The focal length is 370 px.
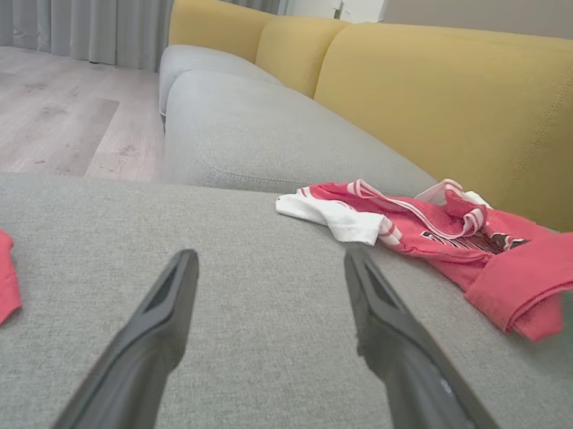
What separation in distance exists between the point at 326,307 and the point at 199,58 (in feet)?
6.167

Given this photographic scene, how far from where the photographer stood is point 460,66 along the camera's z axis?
0.896 m

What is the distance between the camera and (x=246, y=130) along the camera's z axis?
75.3 centimetres

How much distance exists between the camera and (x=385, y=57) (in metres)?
1.188

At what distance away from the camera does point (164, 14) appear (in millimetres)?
3165

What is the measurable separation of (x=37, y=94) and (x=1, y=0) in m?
1.632

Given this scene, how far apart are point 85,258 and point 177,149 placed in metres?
0.600

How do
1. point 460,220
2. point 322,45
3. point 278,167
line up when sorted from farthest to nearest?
point 322,45, point 278,167, point 460,220

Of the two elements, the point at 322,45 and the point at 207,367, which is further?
the point at 322,45

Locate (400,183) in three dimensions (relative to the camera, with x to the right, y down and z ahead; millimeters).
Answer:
(220, -59, 734)

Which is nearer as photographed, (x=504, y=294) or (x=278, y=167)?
(x=504, y=294)

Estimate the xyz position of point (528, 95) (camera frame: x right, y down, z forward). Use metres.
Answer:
(0.462, -0.228, 0.728)

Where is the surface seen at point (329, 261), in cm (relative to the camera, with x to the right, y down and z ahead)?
(3.6, 4.0, 31.4)

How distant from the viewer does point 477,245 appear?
40.1 cm

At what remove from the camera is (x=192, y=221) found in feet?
1.074

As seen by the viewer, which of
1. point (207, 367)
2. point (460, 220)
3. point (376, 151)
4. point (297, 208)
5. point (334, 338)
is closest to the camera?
point (207, 367)

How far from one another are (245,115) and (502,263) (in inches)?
26.30

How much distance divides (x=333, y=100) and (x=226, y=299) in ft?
4.453

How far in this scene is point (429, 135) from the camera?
95.4cm

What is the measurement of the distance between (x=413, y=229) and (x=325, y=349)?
0.735 feet

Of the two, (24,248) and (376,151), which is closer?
(24,248)

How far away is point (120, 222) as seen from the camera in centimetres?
29.8

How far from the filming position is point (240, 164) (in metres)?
0.627
